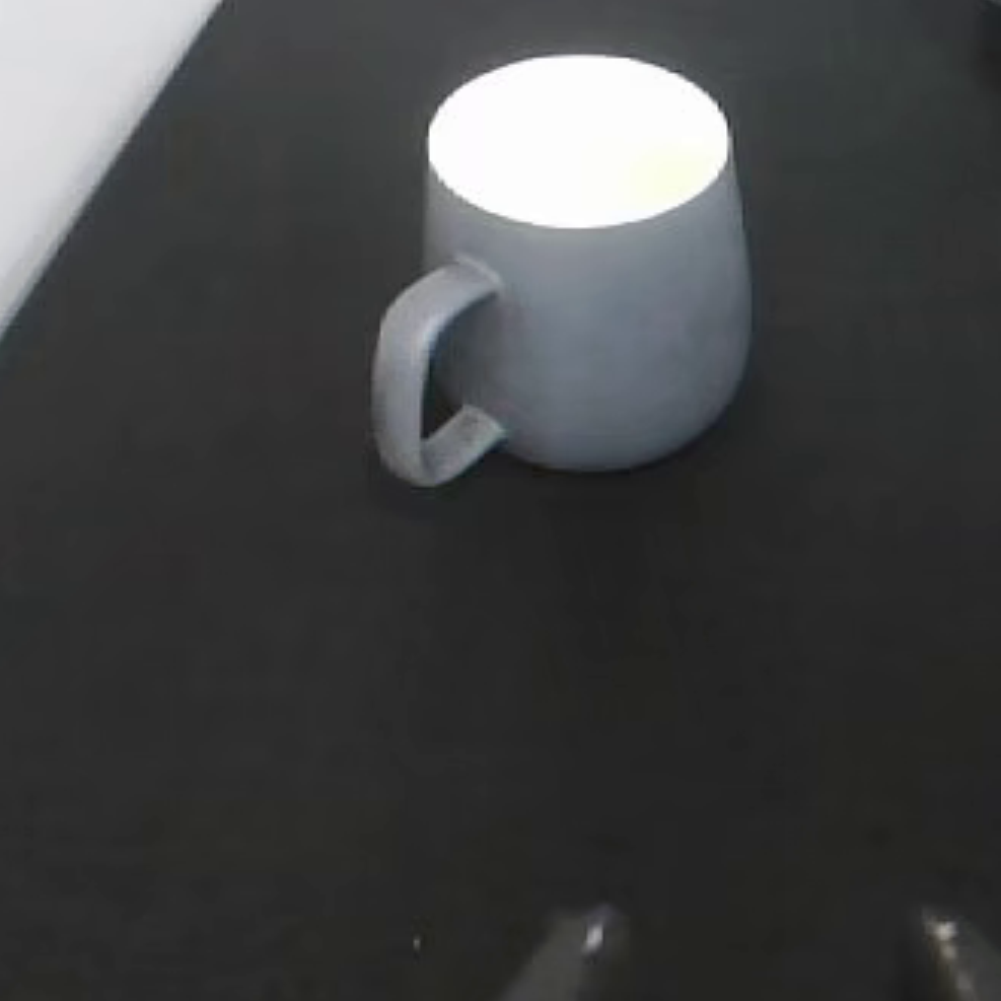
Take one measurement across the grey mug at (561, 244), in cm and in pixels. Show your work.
Physical span ≈ 10.3 cm
Endpoints: (561, 56), (561, 470)
Span in pixels = 470 - 56 = 414 px
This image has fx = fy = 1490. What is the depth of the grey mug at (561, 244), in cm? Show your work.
Distance from the camera = focal length × physical span / span in pixels = 1490 × 10.3 / 414 = 37.1 cm
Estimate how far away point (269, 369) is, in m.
0.430
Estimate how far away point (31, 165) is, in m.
0.495
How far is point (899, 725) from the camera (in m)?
0.346
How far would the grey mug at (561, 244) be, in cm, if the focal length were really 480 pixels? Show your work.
Distance from the camera = focal length × physical span / span in pixels = 480 × 10.3 / 414 = 11.9 cm
